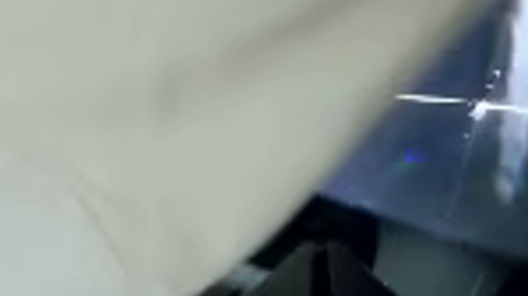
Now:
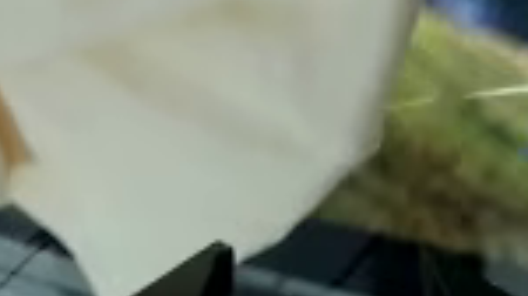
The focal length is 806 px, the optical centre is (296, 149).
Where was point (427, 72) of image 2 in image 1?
moved
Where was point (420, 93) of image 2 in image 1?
moved
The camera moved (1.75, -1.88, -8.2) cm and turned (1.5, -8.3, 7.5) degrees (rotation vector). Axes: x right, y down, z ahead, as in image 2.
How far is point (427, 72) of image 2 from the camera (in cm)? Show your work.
Match in image 1: it moved, so can't triangulate
Depth by eye: about 25.9 cm
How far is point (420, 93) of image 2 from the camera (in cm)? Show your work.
Match in image 1: it moved, so can't triangulate
Depth by eye: about 26.5 cm
